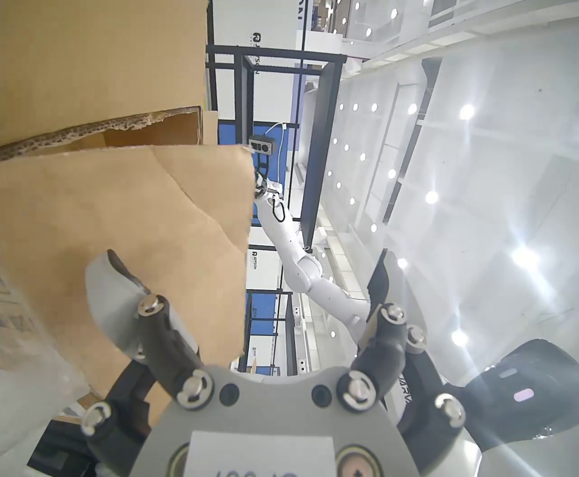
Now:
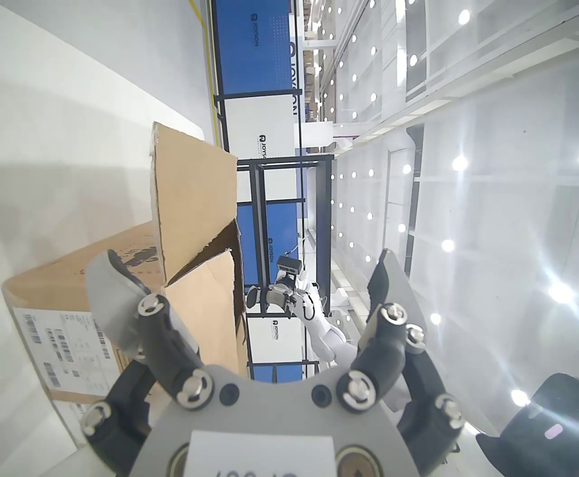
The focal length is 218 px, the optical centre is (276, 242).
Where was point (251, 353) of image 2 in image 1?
hidden
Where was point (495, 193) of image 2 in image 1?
[494, 150]
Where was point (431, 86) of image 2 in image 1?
[459, 15]
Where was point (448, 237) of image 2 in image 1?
[434, 189]
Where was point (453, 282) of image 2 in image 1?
[426, 234]
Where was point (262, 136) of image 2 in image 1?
[257, 35]
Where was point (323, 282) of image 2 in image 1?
[308, 220]
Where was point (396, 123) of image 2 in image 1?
[413, 51]
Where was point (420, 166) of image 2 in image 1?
[426, 108]
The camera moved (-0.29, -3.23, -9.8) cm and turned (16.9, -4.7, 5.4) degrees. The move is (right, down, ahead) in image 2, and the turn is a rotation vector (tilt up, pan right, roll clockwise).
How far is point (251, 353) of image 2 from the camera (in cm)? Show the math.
Same point in image 1: hidden, so can't triangulate
Estimated depth ~ 350.1 cm
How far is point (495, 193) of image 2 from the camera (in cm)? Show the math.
Same point in image 1: (494, 150)
Lens distortion: too large to triangulate
Estimated depth ~ 338.7 cm
